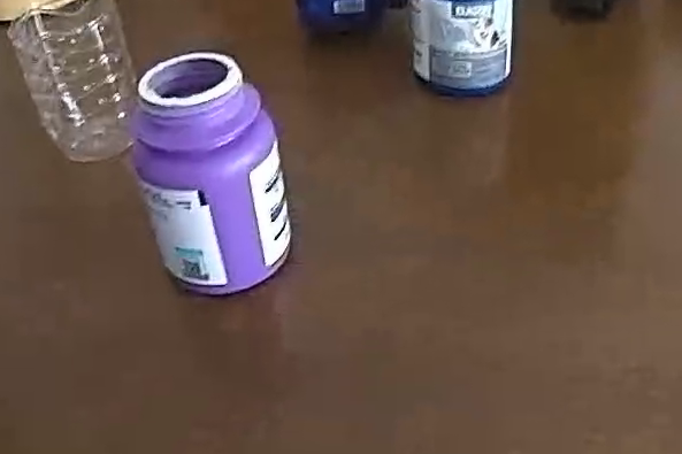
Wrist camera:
Can you confirm whether the purple jar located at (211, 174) is wider than 0.1 meters?
1: Yes 2: No
-> 2: No
Identify the direction, left or right, in which the purple jar must move to be horizontally centred in the picture.
1: right 2: left
-> 1: right
